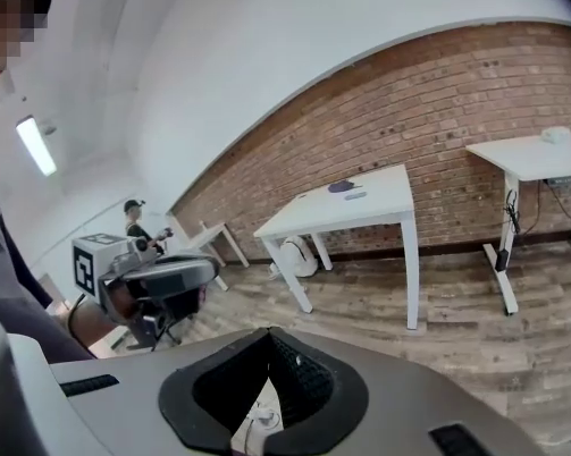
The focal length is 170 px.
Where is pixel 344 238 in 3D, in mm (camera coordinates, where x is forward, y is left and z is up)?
(1489, -521, -90)

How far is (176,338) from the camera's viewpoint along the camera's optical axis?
5.095ft

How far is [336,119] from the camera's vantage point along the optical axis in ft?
3.43

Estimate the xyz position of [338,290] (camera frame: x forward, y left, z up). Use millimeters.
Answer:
(1309, -438, -500)

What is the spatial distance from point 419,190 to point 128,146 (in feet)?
14.03

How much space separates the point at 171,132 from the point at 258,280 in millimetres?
2069

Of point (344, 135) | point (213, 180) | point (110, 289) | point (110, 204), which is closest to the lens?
point (110, 289)

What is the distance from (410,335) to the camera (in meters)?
0.74

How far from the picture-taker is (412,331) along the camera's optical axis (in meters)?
0.75

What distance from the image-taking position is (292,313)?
4.263 feet

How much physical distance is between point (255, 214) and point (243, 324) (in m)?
1.15

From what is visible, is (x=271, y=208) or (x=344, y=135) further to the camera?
(x=271, y=208)

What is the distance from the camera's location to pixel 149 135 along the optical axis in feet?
6.19

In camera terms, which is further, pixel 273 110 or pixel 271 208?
pixel 271 208

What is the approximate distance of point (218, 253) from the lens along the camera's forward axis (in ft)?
9.36

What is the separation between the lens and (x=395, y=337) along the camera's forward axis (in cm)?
77.7

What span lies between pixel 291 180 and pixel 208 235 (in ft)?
4.70

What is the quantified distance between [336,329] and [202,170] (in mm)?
1959

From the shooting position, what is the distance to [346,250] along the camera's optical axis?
1.53 meters

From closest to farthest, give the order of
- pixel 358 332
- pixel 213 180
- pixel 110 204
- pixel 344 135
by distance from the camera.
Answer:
pixel 358 332 → pixel 344 135 → pixel 213 180 → pixel 110 204

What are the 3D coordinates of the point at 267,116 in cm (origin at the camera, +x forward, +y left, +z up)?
(117.8, 12.0, 84.1)

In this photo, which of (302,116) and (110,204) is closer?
(302,116)

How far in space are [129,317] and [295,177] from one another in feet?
4.64
